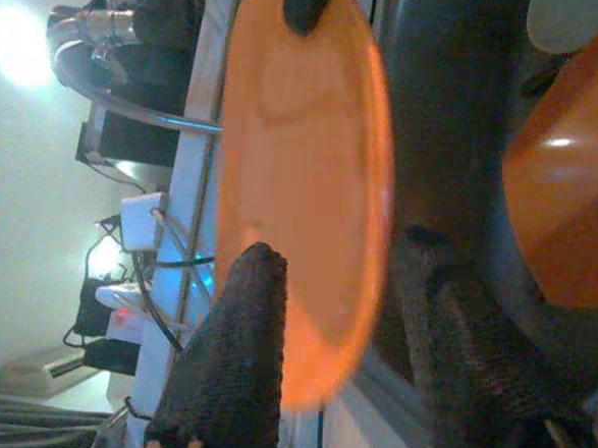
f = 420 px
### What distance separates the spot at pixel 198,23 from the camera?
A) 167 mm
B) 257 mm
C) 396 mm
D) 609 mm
D

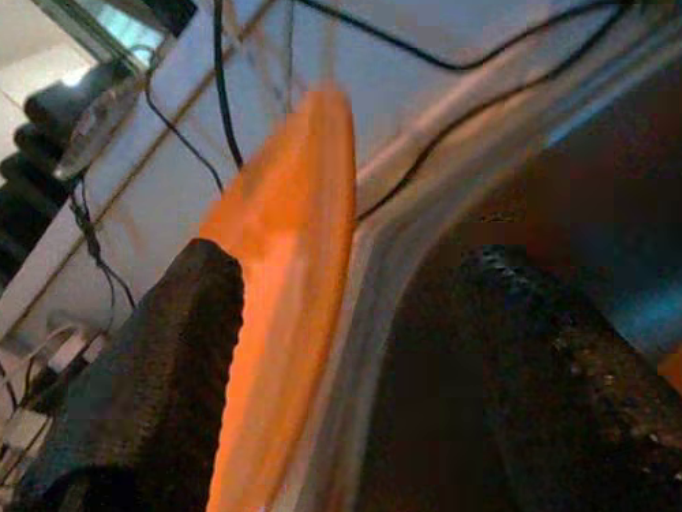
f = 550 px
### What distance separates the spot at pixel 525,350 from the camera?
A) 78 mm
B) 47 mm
A

